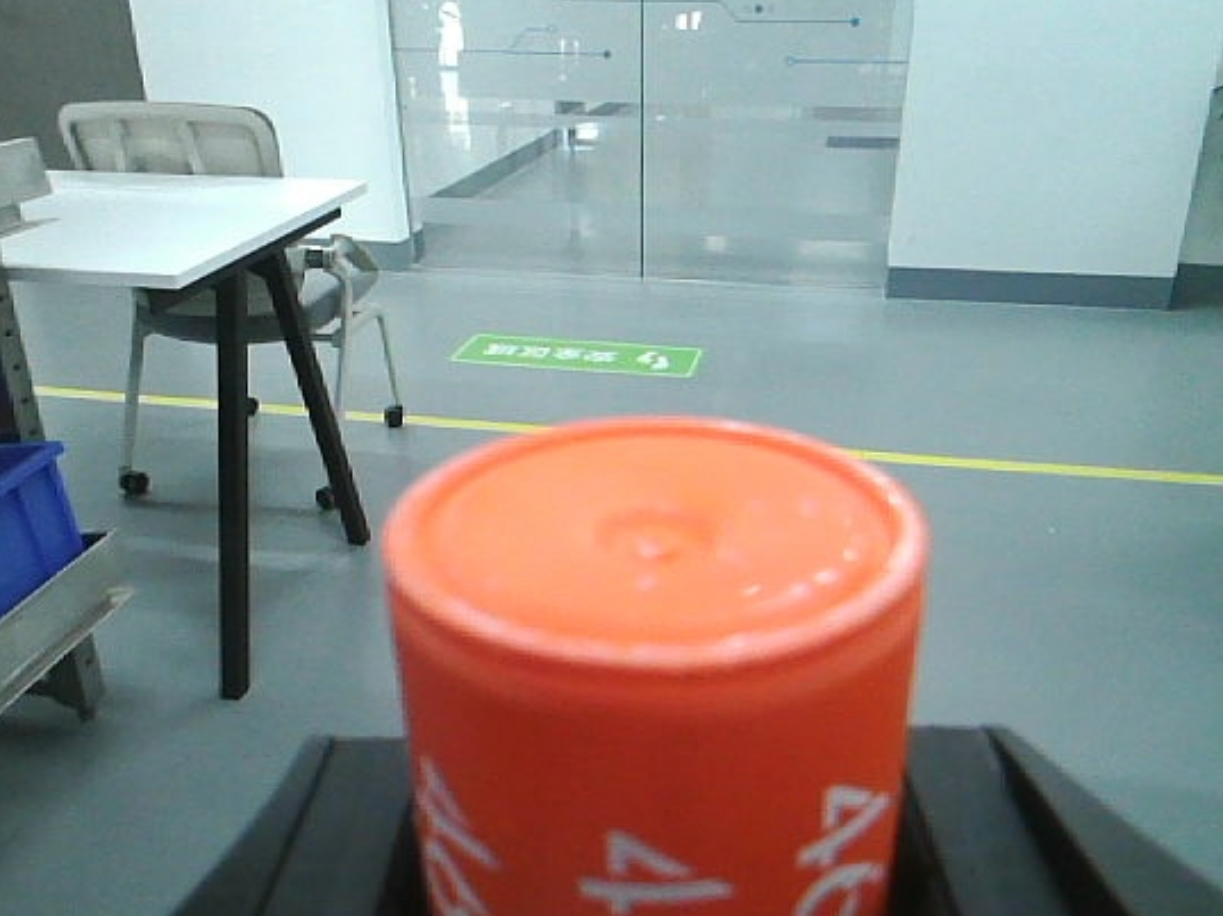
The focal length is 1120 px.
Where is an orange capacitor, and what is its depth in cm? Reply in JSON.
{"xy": [658, 742], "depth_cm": 7.2}
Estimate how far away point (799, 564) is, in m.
0.08
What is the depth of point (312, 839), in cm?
8.8
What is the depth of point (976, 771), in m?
0.09
